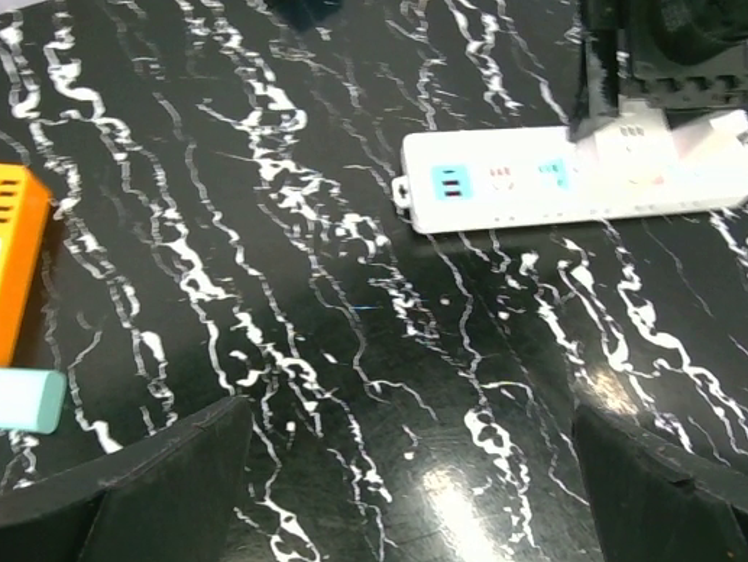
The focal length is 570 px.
Would the orange socket strip be in the half of this photo touching the neighbouring image if the neighbour went on the right?
Options: no | yes
no
If the hand sits mid-frame, which side of it, left or right, has less room to spare because of the pale blue block near (15, 397)?
Options: left | right
left
